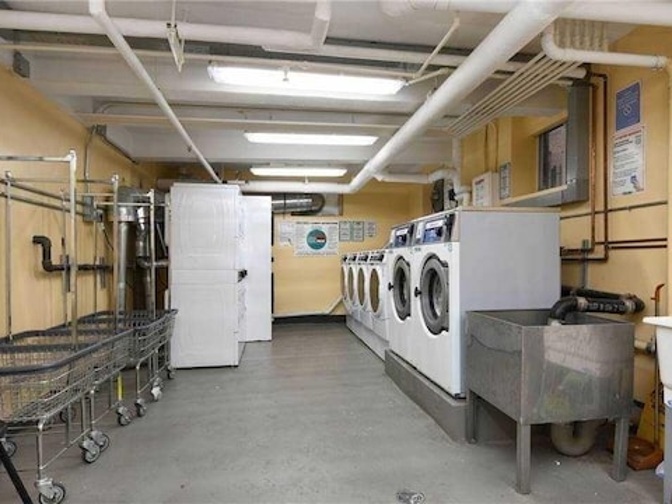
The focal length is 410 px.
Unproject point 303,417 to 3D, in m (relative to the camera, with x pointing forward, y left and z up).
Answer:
(2.92, 0.23, -1.17)

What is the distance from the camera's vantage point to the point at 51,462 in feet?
7.05

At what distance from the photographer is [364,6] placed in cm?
237

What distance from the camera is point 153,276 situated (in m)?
3.79

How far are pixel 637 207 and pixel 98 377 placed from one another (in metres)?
3.57

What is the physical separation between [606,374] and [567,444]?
0.54 m

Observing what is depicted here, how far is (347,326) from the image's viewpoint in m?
6.81

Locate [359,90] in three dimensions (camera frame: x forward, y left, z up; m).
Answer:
(2.96, -0.17, 1.16)

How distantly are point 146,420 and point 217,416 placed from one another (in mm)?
476

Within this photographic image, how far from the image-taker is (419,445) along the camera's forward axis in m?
2.42

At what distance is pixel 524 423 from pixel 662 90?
85.7 inches

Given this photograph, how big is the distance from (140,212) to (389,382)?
3.05 meters

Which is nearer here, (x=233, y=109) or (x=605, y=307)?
(x=605, y=307)

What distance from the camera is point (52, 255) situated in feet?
11.0

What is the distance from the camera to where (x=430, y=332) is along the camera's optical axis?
9.36 ft

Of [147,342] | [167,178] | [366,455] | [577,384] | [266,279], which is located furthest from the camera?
[167,178]

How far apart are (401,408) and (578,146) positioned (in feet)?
7.75

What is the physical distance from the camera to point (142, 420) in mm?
2945

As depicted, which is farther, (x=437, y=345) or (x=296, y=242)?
(x=296, y=242)

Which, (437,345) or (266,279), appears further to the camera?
(266,279)

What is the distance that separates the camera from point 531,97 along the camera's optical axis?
3230mm

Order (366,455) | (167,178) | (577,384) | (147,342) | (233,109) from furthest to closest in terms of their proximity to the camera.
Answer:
1. (167,178)
2. (233,109)
3. (147,342)
4. (366,455)
5. (577,384)

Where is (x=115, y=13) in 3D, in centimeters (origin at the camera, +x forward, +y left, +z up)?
(253, 130, 142)
